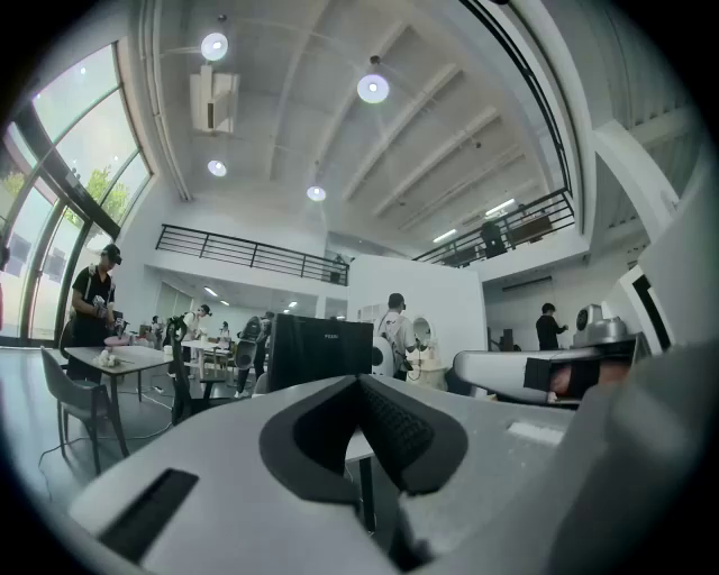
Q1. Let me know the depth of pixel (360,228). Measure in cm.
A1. 616 cm

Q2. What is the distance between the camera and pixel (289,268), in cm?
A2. 483 cm

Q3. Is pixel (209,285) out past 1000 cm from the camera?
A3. No

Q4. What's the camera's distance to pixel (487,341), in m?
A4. 1.85 m

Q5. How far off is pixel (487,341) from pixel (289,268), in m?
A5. 4.94 m

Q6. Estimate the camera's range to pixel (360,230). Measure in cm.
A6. 614 cm

